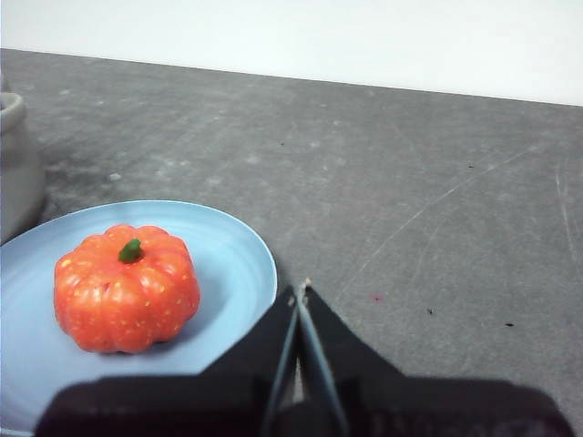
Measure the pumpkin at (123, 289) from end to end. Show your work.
Real span ~ 7.4 cm
Endpoints: (100, 234), (148, 347)
Span in pixels = sqrt((148 - 100)**2 + (347 - 234)**2) = 123 px
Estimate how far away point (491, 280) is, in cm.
31.5
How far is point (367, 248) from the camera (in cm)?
34.2
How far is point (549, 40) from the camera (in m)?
0.635
